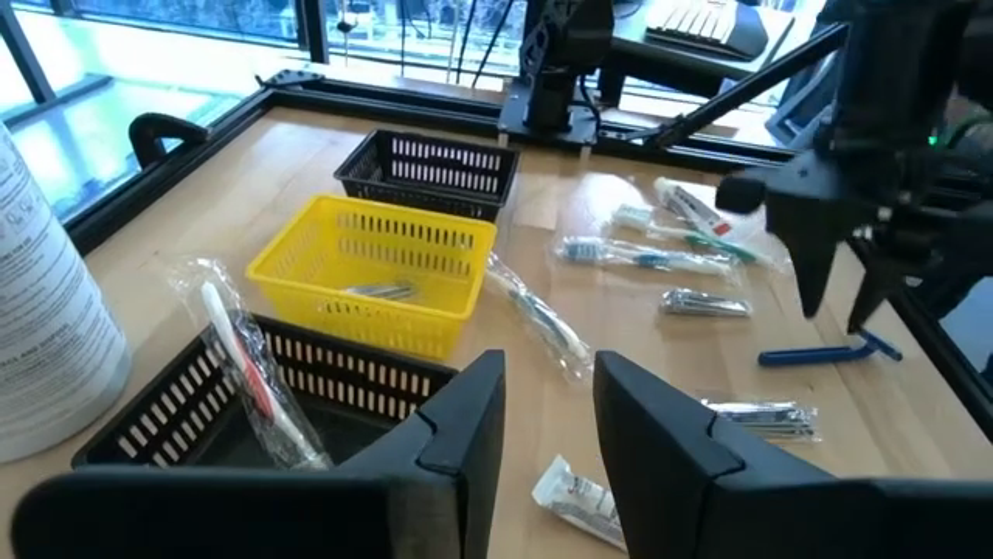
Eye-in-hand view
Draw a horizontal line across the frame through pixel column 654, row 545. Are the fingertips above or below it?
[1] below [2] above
[2] above
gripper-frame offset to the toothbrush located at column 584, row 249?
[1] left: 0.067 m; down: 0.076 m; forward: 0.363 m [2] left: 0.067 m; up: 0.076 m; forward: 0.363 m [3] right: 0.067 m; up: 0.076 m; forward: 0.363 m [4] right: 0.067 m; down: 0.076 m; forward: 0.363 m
[4] right: 0.067 m; down: 0.076 m; forward: 0.363 m
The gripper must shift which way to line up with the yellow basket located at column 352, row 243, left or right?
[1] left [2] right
[1] left
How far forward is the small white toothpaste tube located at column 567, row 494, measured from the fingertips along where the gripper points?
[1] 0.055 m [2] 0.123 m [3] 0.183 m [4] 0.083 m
[2] 0.123 m
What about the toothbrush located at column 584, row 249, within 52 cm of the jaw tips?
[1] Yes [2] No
[1] Yes
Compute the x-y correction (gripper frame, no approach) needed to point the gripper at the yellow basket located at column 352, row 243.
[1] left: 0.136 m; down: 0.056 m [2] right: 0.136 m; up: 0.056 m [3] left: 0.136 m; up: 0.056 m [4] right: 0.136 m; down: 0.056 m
[1] left: 0.136 m; down: 0.056 m
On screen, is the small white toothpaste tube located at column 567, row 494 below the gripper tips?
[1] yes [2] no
[1] yes
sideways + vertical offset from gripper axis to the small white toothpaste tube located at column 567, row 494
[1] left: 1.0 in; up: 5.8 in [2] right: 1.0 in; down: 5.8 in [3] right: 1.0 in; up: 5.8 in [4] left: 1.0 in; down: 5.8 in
[2] right: 1.0 in; down: 5.8 in
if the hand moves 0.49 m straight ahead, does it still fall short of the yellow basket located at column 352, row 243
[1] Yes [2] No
[2] No
